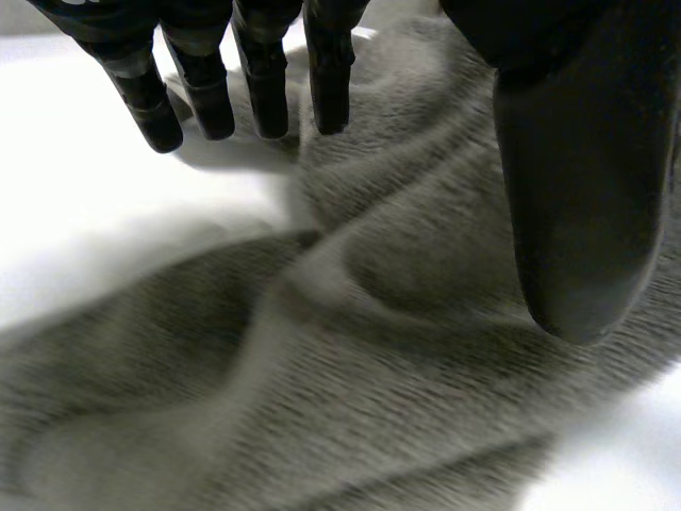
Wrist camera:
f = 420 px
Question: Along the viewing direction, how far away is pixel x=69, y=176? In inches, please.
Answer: 13 in

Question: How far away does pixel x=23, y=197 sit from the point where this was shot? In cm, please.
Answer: 31 cm

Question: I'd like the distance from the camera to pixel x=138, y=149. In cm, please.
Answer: 39 cm

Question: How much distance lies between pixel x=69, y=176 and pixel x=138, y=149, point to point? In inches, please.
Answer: 3 in

